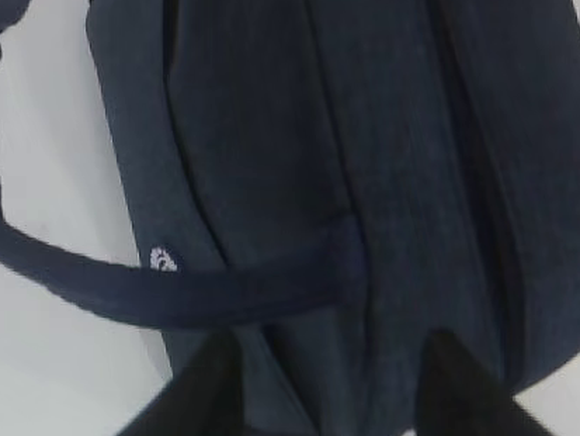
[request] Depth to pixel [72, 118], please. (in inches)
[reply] Approx. 13.6 in.
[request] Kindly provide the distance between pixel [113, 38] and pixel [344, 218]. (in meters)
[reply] Approx. 0.166 m.
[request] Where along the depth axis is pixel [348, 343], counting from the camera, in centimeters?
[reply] Approx. 18.5 cm.
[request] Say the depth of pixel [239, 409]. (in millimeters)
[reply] Approx. 113 mm.
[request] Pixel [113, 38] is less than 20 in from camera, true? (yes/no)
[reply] Yes.
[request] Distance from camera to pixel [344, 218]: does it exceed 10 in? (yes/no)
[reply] No.
